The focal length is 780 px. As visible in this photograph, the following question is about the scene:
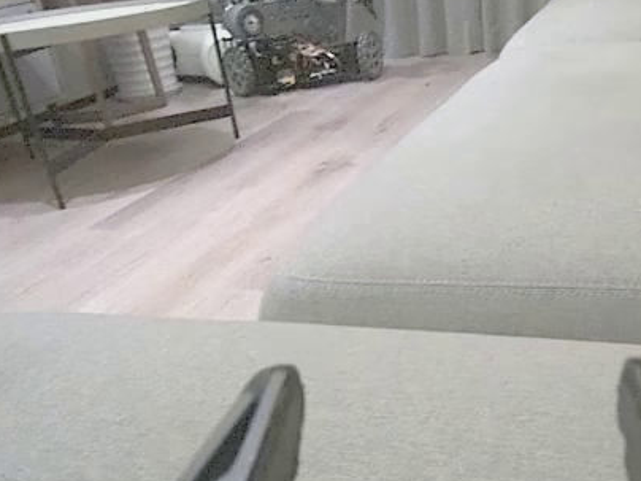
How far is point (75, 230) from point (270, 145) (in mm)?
776

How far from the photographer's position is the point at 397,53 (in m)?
3.97

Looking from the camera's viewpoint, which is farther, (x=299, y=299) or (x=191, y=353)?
(x=299, y=299)

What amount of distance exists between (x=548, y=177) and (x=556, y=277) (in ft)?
0.57

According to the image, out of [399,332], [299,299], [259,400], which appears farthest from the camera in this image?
[299,299]

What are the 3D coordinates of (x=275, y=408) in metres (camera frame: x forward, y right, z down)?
(0.097, -0.006, 0.021)

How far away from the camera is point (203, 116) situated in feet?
8.96

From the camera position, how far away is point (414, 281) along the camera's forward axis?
26.79 inches

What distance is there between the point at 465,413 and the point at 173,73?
11.662 ft

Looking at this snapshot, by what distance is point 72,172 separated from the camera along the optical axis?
2647 mm

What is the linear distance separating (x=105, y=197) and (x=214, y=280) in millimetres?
797

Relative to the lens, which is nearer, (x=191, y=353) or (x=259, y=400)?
(x=259, y=400)

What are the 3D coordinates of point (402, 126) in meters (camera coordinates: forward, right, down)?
(2.624, 0.274, -0.375)

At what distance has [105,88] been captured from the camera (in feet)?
12.29

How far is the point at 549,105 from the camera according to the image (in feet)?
3.43

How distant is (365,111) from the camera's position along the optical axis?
2927 mm

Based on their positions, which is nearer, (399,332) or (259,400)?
(259,400)

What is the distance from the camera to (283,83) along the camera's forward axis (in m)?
3.47

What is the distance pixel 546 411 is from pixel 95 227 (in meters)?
1.82

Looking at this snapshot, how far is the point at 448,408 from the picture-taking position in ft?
1.33

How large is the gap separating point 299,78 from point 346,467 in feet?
10.49

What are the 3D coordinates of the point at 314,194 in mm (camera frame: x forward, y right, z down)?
(2083, -9, -117)

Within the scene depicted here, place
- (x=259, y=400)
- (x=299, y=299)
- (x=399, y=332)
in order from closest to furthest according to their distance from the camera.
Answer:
(x=259, y=400)
(x=399, y=332)
(x=299, y=299)
